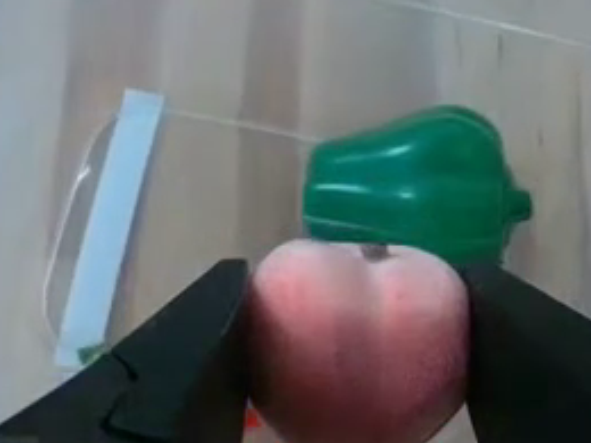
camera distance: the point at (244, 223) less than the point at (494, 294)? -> Nope
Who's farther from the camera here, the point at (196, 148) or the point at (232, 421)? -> The point at (196, 148)
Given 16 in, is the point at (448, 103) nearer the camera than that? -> Yep
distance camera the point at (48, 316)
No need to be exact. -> 8 in
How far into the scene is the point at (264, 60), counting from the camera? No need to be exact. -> 9 in
